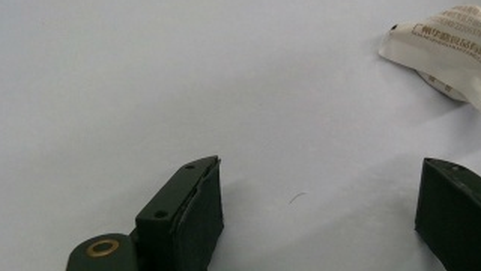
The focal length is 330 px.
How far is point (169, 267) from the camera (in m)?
0.064
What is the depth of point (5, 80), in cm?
12.8
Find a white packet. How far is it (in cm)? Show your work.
Pixel: (456, 53)
Edge pixels: (435, 87), (475, 7)
Span in the image = sqrt((475 - 435)^2 + (87 - 7)^2) = 89 px
True span ≈ 3.0 cm
Distance = focal length * true span / span in the image = 330 * 3.0 / 89 = 11.1 cm
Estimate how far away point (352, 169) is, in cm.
11.3
